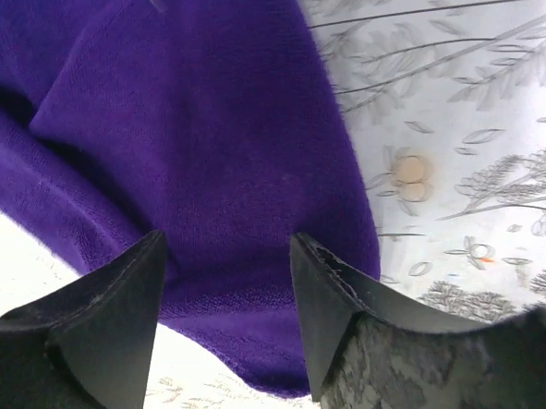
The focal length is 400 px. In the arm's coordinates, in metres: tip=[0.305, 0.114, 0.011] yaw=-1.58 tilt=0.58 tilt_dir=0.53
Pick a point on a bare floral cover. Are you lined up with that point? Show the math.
Bare floral cover: pixel (469, 51)
Going straight down, the gripper lands at: (234, 228)
Gap right in the image ~ 0.069 m
Gap up in the image ~ 0.067 m
Image right, in the arm's axes = (cos(yaw), sin(yaw)) = (cos(-1.58), sin(-1.58)) = (-0.009, -1.000)
Image up, in the arm's axes = (-sin(yaw), cos(yaw)) = (1.000, -0.009)
Move = gap right * image right + gap up * image up = 0.069 * (-0.009, -1.000) + 0.067 * (1.000, -0.009) = (0.066, -0.070) m
Goal = tip + move = (0.305, 0.114) + (0.066, -0.070) = (0.371, 0.044) m
Distance to move = sqrt(0.066**2 + (-0.070)**2) = 0.096 m
Lined up (within 0.02 m)? 0.096 >= 0.02, so no
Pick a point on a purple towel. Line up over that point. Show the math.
Purple towel: pixel (110, 90)
Going straight down, the gripper lands at: (234, 228)
Gap right in the image ~ -0.046 m
Gap up in the image ~ 0.052 m
Image right, in the arm's axes = (cos(yaw), sin(yaw)) = (cos(-1.58), sin(-1.58)) = (-0.009, -1.000)
Image up, in the arm's axes = (-sin(yaw), cos(yaw)) = (1.000, -0.009)
Move = gap right * image right + gap up * image up = -0.046 * (-0.009, -1.000) + 0.052 * (1.000, -0.009) = (0.052, 0.046) m
Goal = tip + move = (0.305, 0.114) + (0.052, 0.046) = (0.357, 0.160) m
Distance to move = sqrt(0.052**2 + 0.046**2) = 0.069 m
Lined up to begin with (within 0.02 m)? 0.069 >= 0.02, so no
